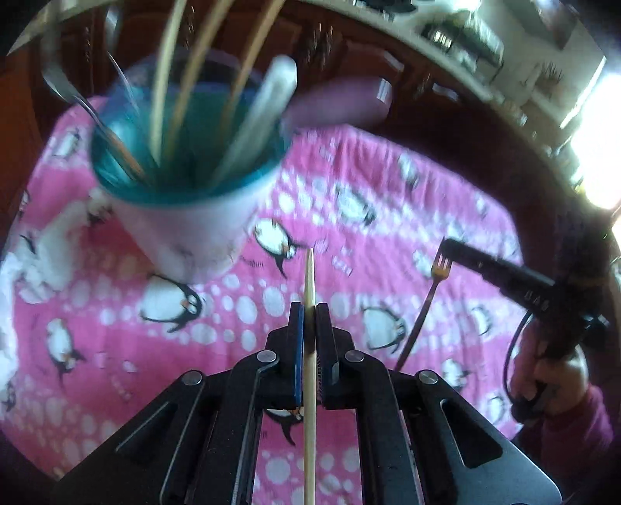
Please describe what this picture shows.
A black gripper holds a thin pale wooden stick above a pink penguin-patterned cloth, near a cup of utensils, while a hand at the right holds a black device beside an upright fork.

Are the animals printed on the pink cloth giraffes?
No, the animals printed on the pink cloth are penguins.

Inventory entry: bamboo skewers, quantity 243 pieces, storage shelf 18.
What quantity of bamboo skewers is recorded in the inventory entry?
243 pieces

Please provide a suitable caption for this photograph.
A gripper grasps a slender wooden stick beside a container of kitchen utensils.

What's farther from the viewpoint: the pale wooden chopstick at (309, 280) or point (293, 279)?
Point (293, 279).

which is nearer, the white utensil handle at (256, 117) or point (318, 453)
The white utensil handle at (256, 117).

